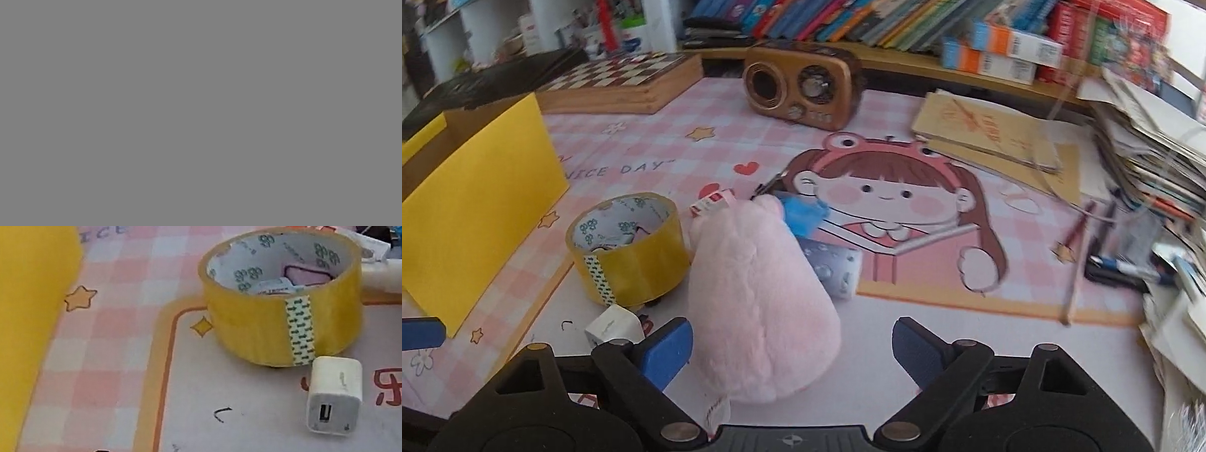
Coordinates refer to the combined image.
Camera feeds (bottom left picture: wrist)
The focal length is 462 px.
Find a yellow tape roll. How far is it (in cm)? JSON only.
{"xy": [283, 297], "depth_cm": 21.6}
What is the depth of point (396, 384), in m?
0.249
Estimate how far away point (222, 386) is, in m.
0.252
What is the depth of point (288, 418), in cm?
23.7
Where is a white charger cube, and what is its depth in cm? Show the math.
Pixel: (333, 405)
Endpoints: (332, 435), (338, 356)
Size in the image = √((338 − 332)² + (435 − 356)²) = 79 px
Physical size ≈ 3.9 cm
Distance = focal length × physical size ÷ size in the image = 462 × 3.9 ÷ 79 = 22.8 cm
